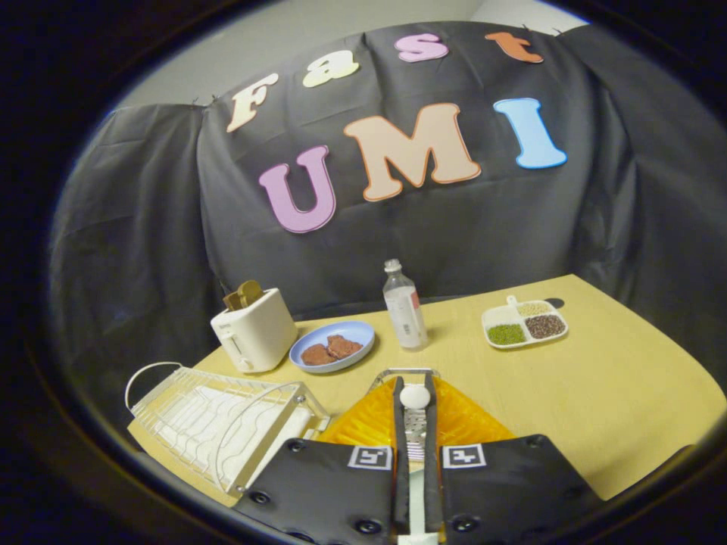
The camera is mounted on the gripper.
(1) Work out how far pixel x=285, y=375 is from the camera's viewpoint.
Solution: about 506 mm
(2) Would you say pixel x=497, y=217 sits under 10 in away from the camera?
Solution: no
